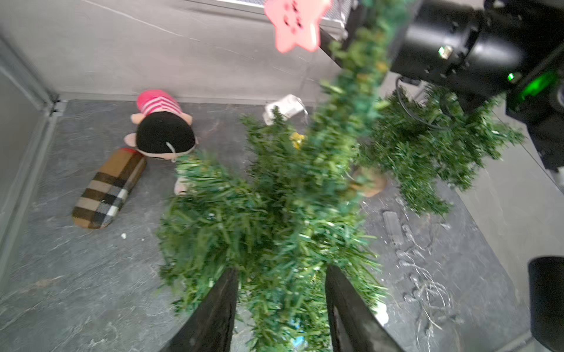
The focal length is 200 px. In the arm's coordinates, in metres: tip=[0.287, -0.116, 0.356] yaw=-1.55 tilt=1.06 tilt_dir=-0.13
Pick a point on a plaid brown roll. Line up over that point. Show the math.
Plaid brown roll: pixel (100, 202)
Spot straight below the gripper: (262, 287)
Error right in the image ≈ -0.262 m
Error up in the image ≈ 0.137 m
Image right, in the arm's axes = (cos(yaw), sin(yaw)) = (cos(-1.55), sin(-1.55)) = (0.021, -1.000)
Image up, in the arm's axes = (-sin(yaw), cos(yaw)) = (1.000, 0.021)
Move = error right * image right + error up * image up = -0.262 * (0.021, -1.000) + 0.137 * (1.000, 0.021) = (0.131, 0.265) m
New position = tip + move = (0.287, -0.116) + (0.131, 0.265) = (0.418, 0.149) m
Length of the move = sqrt(0.131^2 + 0.265^2) = 0.296 m
Lined up before the move (within 0.02 m)? 0.296 >= 0.02, so no
